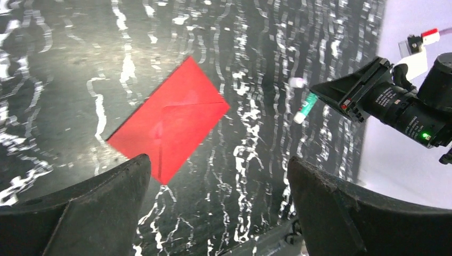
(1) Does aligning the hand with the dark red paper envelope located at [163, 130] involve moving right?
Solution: no
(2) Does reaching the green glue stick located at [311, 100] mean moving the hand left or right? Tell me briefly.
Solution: Easy: right.
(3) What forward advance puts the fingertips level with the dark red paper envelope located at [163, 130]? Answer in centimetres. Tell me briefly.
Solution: About 13 centimetres.
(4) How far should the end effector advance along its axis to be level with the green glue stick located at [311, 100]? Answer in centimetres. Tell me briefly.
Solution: It's 25 centimetres.
